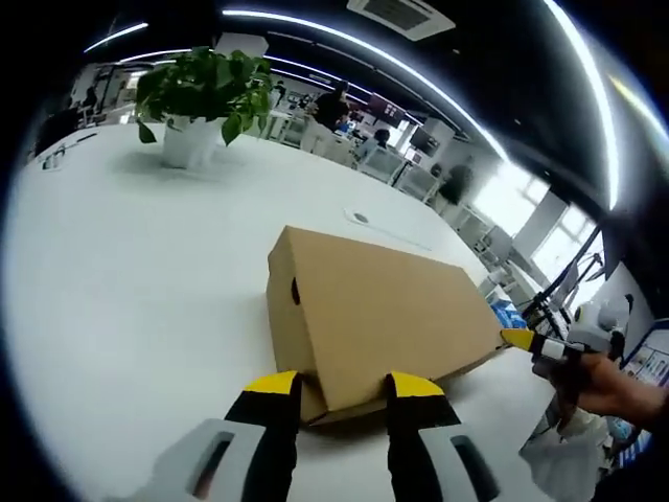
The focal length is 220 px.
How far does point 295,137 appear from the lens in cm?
249.9

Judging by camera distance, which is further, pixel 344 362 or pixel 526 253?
pixel 526 253

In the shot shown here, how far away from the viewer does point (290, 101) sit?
4.104 m

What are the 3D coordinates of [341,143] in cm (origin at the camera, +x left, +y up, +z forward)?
(4.0, 169.5, 258.3)

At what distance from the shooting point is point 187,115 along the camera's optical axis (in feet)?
0.858

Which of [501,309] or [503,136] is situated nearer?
[501,309]

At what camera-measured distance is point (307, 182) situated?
0.579 meters

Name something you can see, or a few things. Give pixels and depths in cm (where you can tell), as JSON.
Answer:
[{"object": "broad white worktop", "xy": [136, 272]}, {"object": "plain brown cardboard shoe box", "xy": [376, 314], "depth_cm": 14.9}]

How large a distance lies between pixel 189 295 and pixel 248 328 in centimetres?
7.5

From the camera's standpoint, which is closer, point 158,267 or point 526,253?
point 158,267

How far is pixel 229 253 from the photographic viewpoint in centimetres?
25.9

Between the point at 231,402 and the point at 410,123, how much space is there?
6430 mm

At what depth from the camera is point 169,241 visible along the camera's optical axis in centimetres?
22.1

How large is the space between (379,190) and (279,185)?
0.519 m

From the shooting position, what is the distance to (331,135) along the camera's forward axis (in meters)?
2.335

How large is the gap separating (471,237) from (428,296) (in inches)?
159.92

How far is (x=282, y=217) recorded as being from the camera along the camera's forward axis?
38.3 centimetres

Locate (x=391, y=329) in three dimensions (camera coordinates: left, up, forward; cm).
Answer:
(-3.2, -4.0, 14.5)
